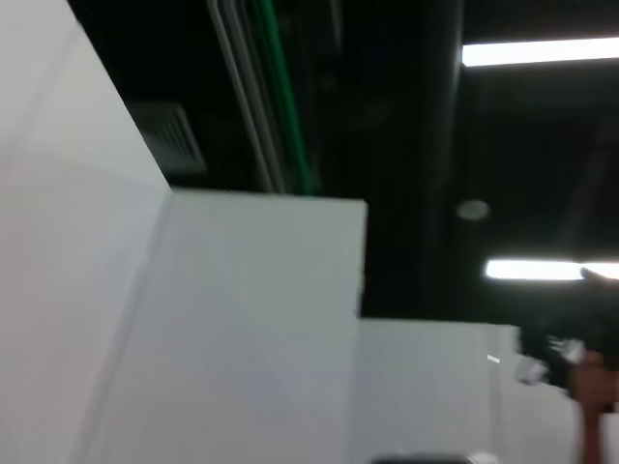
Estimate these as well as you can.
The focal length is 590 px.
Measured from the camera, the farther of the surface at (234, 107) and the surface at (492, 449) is the surface at (234, 107).
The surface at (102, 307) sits eighty-two centimetres from the camera.
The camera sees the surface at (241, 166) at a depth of two hundred twenty-five centimetres.
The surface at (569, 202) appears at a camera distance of two hundred sixty-two centimetres.
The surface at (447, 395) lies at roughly one hundred twenty-four centimetres from the camera.
